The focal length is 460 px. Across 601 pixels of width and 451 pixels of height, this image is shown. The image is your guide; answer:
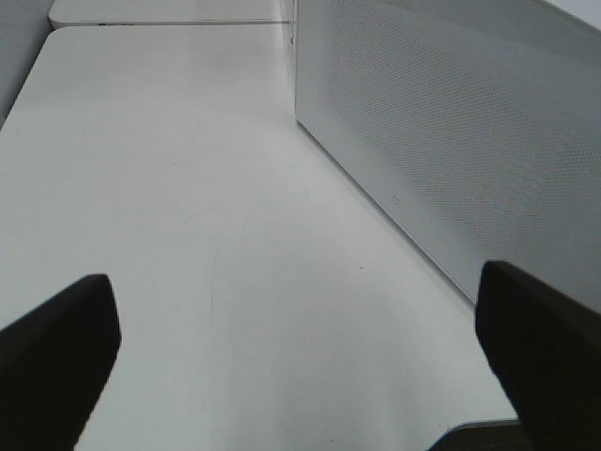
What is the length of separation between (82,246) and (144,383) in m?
0.156

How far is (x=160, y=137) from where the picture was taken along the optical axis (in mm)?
547

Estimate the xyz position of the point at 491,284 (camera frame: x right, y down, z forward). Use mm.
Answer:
(48, 20, 116)

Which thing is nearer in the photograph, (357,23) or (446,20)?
(446,20)

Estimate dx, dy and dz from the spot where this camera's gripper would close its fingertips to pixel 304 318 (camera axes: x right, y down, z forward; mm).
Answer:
(5, 67, 279)

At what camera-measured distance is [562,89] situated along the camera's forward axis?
255 mm

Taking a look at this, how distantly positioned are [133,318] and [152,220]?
108mm

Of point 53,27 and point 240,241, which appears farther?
point 53,27

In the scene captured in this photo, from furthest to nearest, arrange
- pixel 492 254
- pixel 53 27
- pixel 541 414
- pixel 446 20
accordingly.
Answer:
pixel 53 27 > pixel 492 254 > pixel 446 20 > pixel 541 414

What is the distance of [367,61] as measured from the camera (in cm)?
39.7

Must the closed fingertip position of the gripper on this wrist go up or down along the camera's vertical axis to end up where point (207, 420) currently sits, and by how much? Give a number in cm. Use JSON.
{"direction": "down", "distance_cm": 12.8}

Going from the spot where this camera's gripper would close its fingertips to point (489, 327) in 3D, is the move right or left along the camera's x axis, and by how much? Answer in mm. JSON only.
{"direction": "right", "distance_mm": 48}

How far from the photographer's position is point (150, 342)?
0.384 meters

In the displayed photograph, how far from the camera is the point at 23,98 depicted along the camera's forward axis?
1.937 feet

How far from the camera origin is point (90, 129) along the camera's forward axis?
0.555m

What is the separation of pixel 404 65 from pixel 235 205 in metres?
0.220

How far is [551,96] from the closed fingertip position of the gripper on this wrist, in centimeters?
22.1

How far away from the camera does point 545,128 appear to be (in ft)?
0.900

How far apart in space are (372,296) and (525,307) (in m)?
0.320

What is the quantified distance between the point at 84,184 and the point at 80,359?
17.27 inches

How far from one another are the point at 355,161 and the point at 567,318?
0.397 m

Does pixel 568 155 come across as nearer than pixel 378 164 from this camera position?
Yes

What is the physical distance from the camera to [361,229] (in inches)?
18.25

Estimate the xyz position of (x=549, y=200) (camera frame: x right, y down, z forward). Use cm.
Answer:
(15.6, -0.3, 29.1)

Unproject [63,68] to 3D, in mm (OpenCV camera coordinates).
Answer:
(-319, -185, 634)

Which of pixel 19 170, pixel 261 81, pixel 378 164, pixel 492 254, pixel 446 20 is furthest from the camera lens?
pixel 261 81

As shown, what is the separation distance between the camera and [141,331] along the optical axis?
1.283ft
